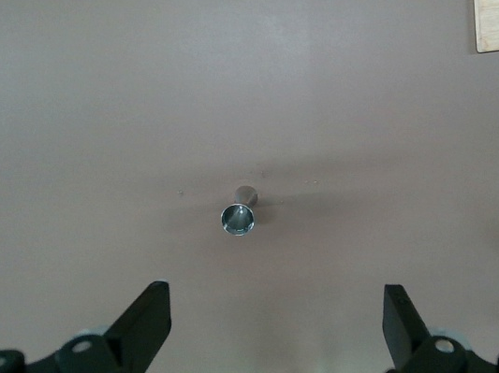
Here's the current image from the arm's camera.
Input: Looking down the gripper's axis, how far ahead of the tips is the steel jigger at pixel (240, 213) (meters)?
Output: 0.387 m
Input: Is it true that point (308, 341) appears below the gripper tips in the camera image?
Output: Yes
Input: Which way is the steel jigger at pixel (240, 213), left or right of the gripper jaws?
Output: Left
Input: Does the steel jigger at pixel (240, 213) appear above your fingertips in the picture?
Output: Yes
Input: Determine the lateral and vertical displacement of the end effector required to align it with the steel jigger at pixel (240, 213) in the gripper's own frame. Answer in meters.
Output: Left by 0.085 m / down by 0.065 m
